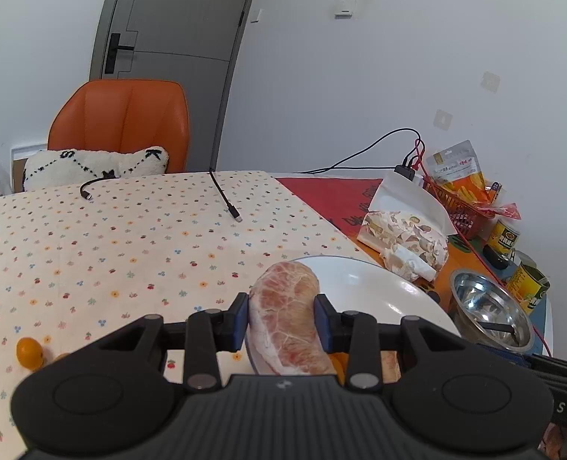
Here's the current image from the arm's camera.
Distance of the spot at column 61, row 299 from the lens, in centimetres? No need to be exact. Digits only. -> 19
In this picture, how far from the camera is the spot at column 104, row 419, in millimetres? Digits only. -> 39
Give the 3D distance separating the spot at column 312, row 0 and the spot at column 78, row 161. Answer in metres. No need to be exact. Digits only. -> 1.17
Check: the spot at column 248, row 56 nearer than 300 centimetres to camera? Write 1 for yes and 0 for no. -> 1
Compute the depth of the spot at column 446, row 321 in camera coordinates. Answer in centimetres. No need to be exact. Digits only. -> 23
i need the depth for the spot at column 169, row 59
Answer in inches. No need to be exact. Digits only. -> 50
